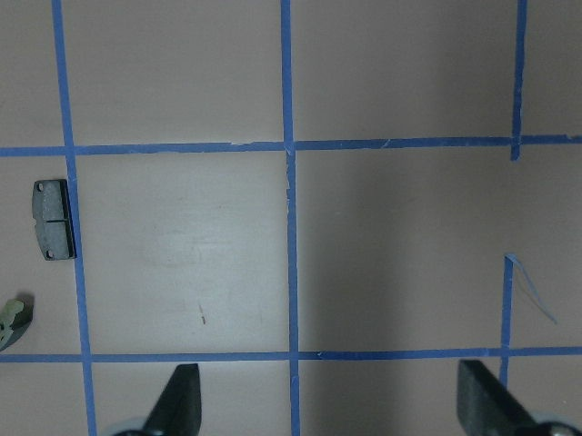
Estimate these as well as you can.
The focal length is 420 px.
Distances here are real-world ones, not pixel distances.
Measured point to point, the spot at (396, 73) and the spot at (155, 15) are 0.257 m apart.
The depth of the spot at (155, 116) is 0.451 m.
The z-distance from the camera to the spot at (150, 370) is 0.489 m.
Straight-line distance, the spot at (150, 370) to the spot at (155, 116): 0.288 m.
